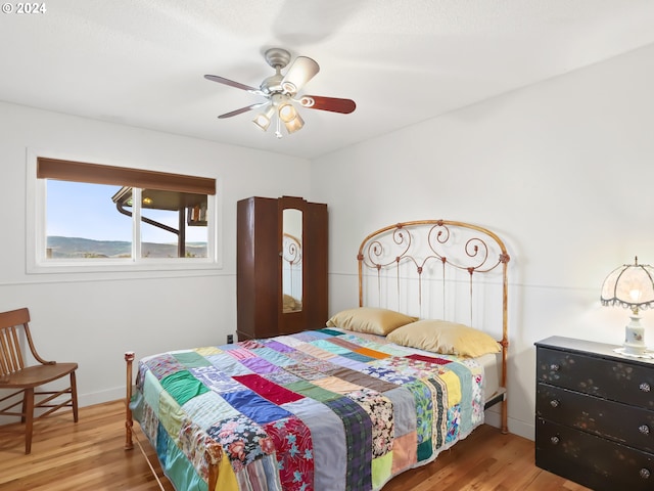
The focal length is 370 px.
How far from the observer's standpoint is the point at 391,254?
12.3 feet

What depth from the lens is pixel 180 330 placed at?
3.81 m

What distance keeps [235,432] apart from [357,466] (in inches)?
24.9

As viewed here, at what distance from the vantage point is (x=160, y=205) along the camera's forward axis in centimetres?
386

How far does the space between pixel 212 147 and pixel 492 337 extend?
330cm

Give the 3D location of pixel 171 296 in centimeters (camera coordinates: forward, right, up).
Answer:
(377, -158, -51)

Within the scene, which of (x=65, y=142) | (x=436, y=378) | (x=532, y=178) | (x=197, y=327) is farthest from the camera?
(x=197, y=327)

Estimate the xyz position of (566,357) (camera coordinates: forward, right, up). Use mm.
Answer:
(2213, 1428, -667)

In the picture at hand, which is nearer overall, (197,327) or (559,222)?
(559,222)

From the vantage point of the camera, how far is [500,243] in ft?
9.36

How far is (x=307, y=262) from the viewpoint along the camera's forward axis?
166 inches

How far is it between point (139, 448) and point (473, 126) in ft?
11.5

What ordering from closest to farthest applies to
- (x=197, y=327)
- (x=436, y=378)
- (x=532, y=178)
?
(x=436, y=378) → (x=532, y=178) → (x=197, y=327)

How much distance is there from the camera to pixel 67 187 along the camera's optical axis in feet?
11.1

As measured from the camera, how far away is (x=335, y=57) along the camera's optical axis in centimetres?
230

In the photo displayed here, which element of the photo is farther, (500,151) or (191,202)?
(191,202)

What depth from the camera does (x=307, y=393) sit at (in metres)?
1.97

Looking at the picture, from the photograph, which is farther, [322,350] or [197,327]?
[197,327]

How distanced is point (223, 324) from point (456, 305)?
2452 millimetres

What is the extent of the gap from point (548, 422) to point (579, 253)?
1.10 m

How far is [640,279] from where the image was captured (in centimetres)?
204

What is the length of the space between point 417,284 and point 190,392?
2222 mm

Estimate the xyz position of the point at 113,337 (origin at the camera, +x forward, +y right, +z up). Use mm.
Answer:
(3439, -1973, -847)
